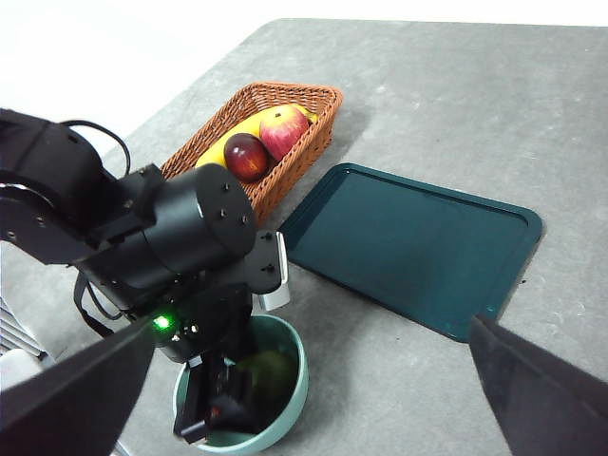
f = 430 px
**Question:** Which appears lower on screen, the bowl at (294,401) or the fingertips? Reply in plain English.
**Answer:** In the photo, the bowl at (294,401) appears lower than the fingertips.

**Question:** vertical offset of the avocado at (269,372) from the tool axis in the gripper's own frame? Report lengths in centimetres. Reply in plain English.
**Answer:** In the wrist view, the vertical jog that puts the tool tip in line with the avocado at (269,372) is 16.5 cm down.

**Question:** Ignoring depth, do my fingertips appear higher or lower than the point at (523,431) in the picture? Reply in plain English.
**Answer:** The fingertips are higher in the picture.

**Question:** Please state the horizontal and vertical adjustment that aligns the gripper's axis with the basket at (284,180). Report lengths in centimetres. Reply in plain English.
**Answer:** In the end effector's frame, pointing the fingers straight at the basket at (284,180) calls for a shift of 3.5 cm to the left and 7.1 cm down.

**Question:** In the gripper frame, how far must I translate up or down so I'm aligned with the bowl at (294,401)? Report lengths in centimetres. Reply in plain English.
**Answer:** In the gripper frame, the bowl at (294,401)'s up/down displacement from the approach line is 16.7 cm down.

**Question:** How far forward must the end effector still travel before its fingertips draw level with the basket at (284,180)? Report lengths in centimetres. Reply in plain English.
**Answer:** The approach depth from the fingertips to the basket at (284,180) is about 42.7 cm.

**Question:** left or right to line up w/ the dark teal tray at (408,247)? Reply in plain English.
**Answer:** Relative to the end effector, the dark teal tray at (408,247) falls on the right.

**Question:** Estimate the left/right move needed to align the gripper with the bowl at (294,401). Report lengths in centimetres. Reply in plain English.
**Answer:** To line the gripper up with the bowl at (294,401), it needs to move 1.4 cm to the left.

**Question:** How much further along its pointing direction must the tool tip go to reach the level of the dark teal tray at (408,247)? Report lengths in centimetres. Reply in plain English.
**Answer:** Only counting the approach direction, the dark teal tray at (408,247) is forward of the fingertip plane by 31.4 cm.

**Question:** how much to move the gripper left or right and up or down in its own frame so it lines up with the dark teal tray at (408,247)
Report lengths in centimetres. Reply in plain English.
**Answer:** The in-plane displacement from the gripper axis to the dark teal tray at (408,247) amounts to 10.4 cm to the right and 11.4 cm down.

